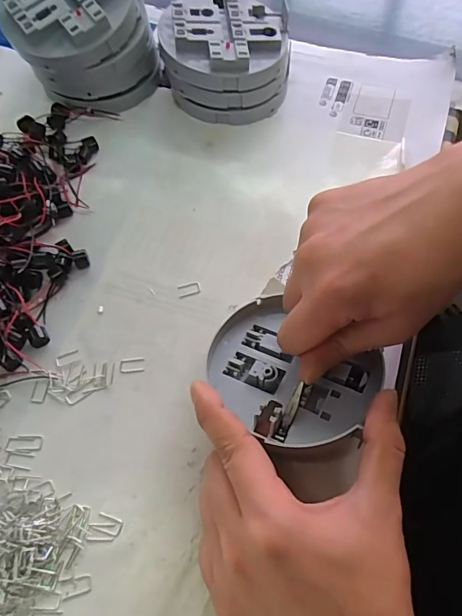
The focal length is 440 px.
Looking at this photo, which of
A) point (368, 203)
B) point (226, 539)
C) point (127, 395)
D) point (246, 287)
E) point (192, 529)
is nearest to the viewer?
point (226, 539)

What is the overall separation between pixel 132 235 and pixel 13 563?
8.64 inches

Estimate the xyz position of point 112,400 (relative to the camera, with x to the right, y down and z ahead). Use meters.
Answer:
(-0.075, 0.060, 0.283)

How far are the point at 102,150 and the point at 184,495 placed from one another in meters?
0.277

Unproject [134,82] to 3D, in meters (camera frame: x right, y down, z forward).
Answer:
(-0.079, -0.187, 0.383)

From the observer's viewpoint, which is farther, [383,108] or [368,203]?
[383,108]

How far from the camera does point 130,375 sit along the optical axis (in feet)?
0.950

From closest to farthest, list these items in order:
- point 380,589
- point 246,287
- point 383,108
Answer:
1. point 380,589
2. point 246,287
3. point 383,108

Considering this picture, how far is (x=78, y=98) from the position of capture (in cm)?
38.0

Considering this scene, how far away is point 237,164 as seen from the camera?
0.362 metres

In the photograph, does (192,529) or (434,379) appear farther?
(434,379)

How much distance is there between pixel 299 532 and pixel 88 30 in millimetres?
357

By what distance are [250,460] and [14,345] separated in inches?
6.91

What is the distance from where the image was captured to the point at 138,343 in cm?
30.0

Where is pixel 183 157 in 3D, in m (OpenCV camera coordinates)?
(-0.038, -0.123, 0.369)

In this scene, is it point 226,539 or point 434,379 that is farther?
point 434,379

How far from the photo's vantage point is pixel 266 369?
0.258 meters

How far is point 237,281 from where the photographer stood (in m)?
0.321

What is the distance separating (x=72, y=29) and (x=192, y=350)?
24.8 cm

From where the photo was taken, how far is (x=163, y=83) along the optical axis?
1.335 feet

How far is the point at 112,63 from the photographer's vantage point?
0.357m

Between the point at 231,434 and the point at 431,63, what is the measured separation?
14.96 inches

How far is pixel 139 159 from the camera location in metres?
0.372
